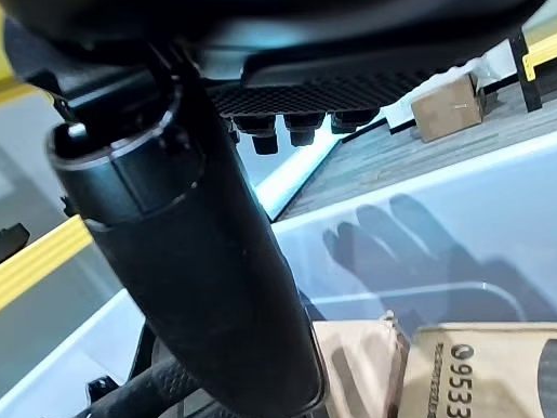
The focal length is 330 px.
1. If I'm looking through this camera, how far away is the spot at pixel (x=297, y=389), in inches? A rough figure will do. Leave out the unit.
3
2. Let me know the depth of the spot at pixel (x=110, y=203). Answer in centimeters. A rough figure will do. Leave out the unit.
5
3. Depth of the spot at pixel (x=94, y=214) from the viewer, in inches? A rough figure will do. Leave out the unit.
2
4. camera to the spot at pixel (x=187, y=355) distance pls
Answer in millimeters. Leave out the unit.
68
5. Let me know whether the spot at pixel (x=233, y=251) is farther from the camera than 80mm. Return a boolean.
False
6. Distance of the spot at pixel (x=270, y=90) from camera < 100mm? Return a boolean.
True
